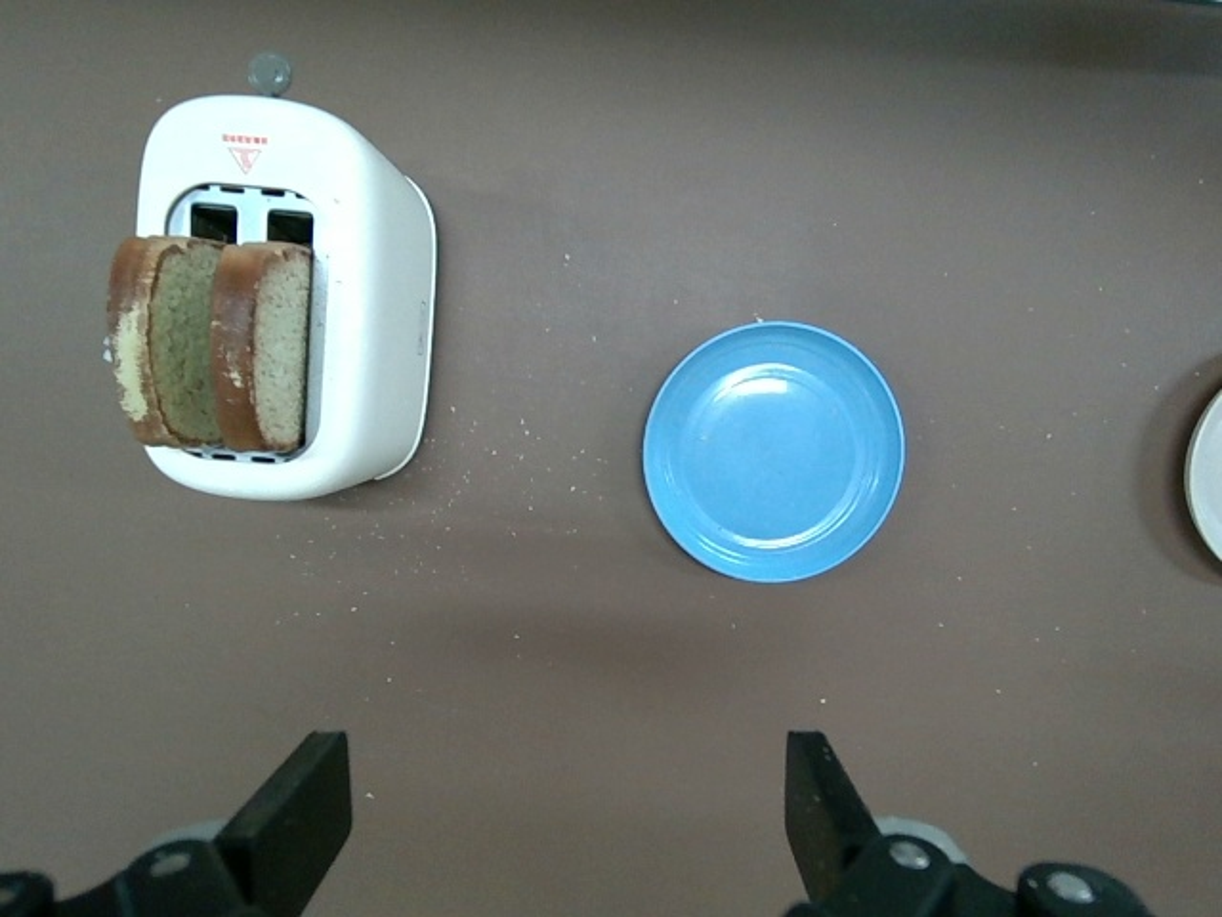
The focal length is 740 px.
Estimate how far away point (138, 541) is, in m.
0.574
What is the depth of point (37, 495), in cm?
56.7
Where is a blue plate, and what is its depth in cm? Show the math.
Pixel: (774, 430)
Edges: (644, 451), (904, 451)
Apparent size = 904 − 644 = 260 px
Physical size ≈ 19.8 cm
Depth = focal length × physical size / apparent size = 740 × 19.8 / 260 = 56.4 cm
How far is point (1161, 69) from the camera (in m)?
0.559
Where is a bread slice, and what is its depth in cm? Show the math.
Pixel: (260, 287)
Edges: (253, 450), (264, 242)
Apparent size = √((264 − 253)² + (450 − 242)²) = 208 px
Physical size ≈ 9.9 cm
Depth = focal length × physical size / apparent size = 740 × 9.9 / 208 = 35.2 cm
